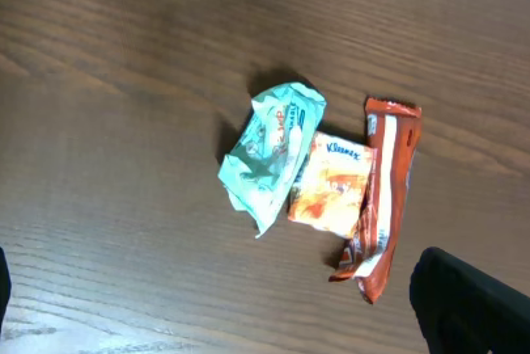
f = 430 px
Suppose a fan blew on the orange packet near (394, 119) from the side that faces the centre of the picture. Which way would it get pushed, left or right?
Right
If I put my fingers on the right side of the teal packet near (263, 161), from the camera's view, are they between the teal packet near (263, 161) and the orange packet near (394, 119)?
Yes
